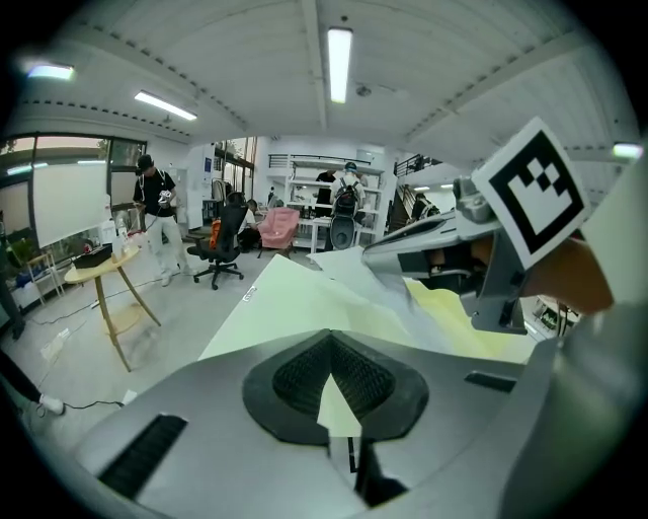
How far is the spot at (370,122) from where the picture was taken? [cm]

roughly 242.0 cm

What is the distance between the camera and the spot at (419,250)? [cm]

roughly 11.2 cm

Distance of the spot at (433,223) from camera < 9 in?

yes

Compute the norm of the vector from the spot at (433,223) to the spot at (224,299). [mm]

roughly 1851 mm

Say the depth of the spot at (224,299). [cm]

roughly 143.3 cm

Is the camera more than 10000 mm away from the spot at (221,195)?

no

